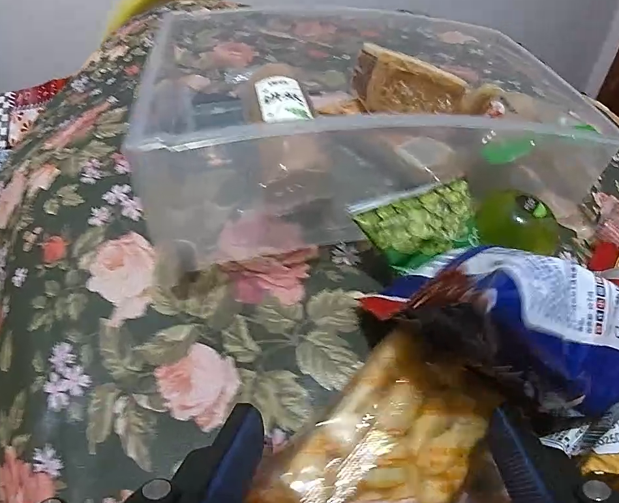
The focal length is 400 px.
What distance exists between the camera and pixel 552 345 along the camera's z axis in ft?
0.270

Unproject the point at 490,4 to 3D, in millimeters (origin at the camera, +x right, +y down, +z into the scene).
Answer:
(692, -1078, 1329)

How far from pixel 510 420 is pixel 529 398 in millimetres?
18

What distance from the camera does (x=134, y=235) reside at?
0.634 ft

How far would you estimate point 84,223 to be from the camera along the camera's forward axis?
194 millimetres

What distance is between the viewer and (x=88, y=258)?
0.590 ft

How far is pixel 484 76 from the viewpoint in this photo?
0.934 ft

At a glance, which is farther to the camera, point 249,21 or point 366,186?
point 249,21

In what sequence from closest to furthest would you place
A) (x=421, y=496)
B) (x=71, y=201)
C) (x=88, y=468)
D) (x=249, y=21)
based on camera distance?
(x=421, y=496) < (x=88, y=468) < (x=71, y=201) < (x=249, y=21)

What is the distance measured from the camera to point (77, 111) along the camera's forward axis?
32.7cm

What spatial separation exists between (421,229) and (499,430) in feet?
0.298

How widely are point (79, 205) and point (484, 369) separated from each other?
219 millimetres

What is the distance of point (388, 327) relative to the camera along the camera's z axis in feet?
0.512

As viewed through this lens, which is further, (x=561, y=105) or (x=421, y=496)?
(x=561, y=105)

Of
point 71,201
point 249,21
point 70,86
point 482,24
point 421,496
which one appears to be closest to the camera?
point 421,496

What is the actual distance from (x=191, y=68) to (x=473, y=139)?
0.190 m

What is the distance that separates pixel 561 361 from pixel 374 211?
9.9cm

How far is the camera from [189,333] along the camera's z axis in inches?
6.31

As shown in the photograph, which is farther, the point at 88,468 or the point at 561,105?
the point at 561,105

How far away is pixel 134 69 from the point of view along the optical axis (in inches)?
14.38

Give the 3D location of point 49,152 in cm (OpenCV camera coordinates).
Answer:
(-20.0, -8.0, 25.2)

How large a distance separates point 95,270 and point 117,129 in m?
0.127

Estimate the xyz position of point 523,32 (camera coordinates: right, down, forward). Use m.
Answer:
(0.911, -1.054, 1.451)
